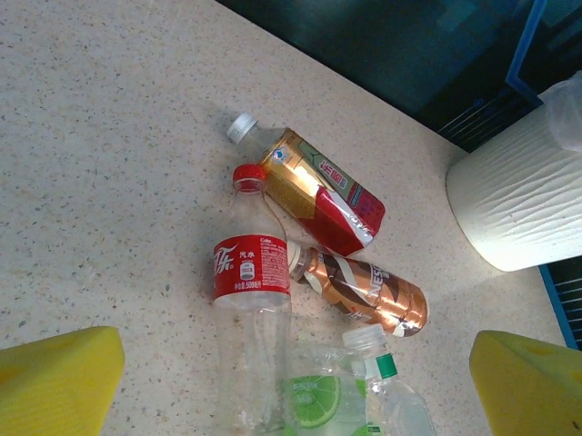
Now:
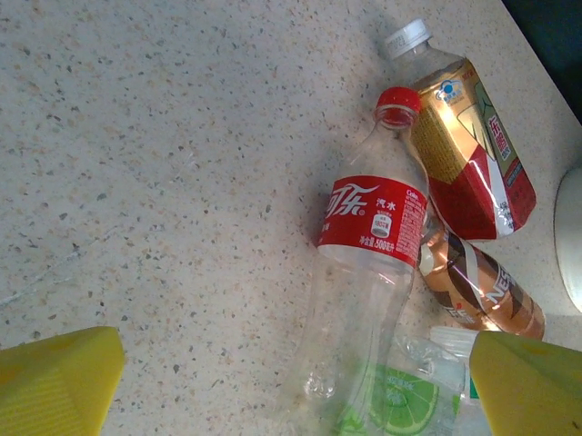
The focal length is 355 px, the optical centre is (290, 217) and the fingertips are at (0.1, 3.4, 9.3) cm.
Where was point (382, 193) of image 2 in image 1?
[242, 247]
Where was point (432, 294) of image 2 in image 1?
[336, 308]
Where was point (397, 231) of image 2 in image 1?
[260, 270]
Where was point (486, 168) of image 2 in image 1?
[332, 199]
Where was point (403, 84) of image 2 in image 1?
[250, 160]
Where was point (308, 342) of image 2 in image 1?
[232, 381]
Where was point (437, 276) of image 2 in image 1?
[329, 292]
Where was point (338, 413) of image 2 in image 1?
[281, 432]
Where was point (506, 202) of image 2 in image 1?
[357, 218]
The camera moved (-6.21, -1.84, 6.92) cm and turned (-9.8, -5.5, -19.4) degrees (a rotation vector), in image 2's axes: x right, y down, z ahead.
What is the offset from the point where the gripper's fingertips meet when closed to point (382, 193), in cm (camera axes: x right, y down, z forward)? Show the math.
In image 1: (242, 247)
Lens distortion: small
With the camera's turn undone = (242, 247) rotated by (9.8, 5.5, 19.4) degrees = (279, 175)
Disparity in x = 279 - 382 = -103 px
Pixels from centre = 279 - 290 = -11 px
Depth = (focal length * move right - pixels from centre * move ahead) / disparity = (355 * (-6.21) - (-11) * 6.92) / (-103) = (-2204.55 - (-76.12)) / (-103) = -2128.43 / (-103) = 20.7 cm
Right of the camera = (x - centre x) * depth / focal length = (382 - 290) * 20.7 / 355 = 5.4 cm
Down from the camera = (y - centre y) * depth / focal length = (193 - 217) * 20.7 / 355 = -1.4 cm
Offset = (right, down, depth) - fingertips = (5.4, -1.4, 20.7) - (0.1, 3.4, 9.3) = (5.3, -4.8, 11.4) cm
Between the fingers? no
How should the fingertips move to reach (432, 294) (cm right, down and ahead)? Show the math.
In image 1: (336, 308)
Lens distortion: small
With the camera's turn undone = (336, 308) rotated by (9.8, 5.5, 19.4) degrees = (346, 263)
Disparity in x = 346 - 432 = -86 px
Pixels from centre = 346 - 290 = 56 px
Depth = (focal length * move right - pixels from centre * move ahead) / disparity = (355 * (-6.21) - 56 * 6.92) / (-86) = (-2204.55 - 387.52) / (-86) = -2592.07 / (-86) = 30.1 cm
Right of the camera = (x - centre x) * depth / focal length = (432 - 290) * 30.1 / 355 = 12.0 cm
Down from the camera = (y - centre y) * depth / focal length = (294 - 217) * 30.1 / 355 = 6.5 cm
Offset = (right, down, depth) - fingertips = (12.0, 6.5, 30.1) - (0.1, 3.4, 9.3) = (11.9, 3.1, 20.8) cm
Between the fingers? no
